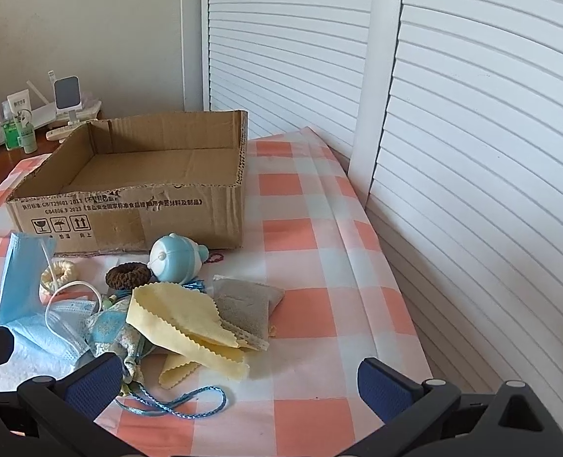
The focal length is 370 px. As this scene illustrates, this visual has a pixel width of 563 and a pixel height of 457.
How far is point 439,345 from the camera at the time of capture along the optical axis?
0.45 m

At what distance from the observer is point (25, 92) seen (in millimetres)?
629

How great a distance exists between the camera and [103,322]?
0.815 ft

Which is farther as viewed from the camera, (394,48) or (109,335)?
(394,48)

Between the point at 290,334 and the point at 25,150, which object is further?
the point at 25,150

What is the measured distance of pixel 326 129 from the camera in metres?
0.63

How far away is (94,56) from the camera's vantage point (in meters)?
0.88

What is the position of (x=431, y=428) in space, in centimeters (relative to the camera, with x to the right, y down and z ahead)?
(3.7, 4.6, 7.3)

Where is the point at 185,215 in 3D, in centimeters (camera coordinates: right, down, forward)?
(-8.8, -1.3, 33.1)

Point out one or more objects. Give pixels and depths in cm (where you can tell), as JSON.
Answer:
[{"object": "grey pouch", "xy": [249, 305], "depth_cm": 27.3}, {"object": "checked pink-and-white tablecloth", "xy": [303, 310], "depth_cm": 30.8}, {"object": "cream scrunchie", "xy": [60, 276]}, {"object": "yellow cloth", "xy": [180, 320], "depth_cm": 23.5}, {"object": "round blue toy", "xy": [175, 259], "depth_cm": 30.1}, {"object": "brown scrunchie", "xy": [129, 276], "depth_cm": 29.4}]

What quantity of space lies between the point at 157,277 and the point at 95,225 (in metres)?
0.09

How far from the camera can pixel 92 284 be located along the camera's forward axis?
31.8cm

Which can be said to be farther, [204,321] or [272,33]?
[272,33]

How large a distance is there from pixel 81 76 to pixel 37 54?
0.16 metres

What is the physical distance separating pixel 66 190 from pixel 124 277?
22.1 centimetres

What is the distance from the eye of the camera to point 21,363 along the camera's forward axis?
0.23 meters

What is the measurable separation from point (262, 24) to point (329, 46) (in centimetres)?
23.8

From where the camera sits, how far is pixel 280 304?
12.32 inches
